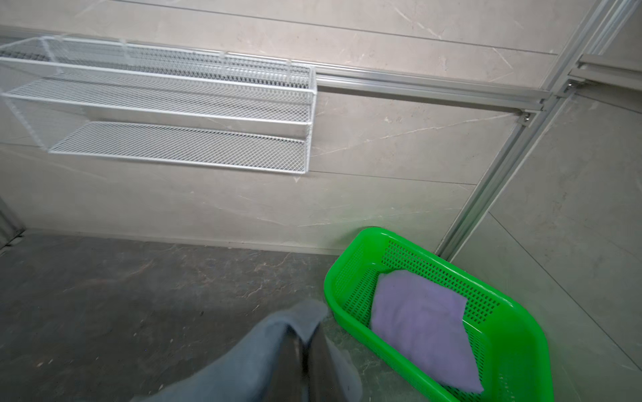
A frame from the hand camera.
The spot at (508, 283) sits 485 millimetres from the camera.
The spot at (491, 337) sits 478 millimetres from the camera.
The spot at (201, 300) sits 493 millimetres from the camera.
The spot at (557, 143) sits 402 millimetres from the camera.
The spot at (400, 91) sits 373 millimetres from the camera.
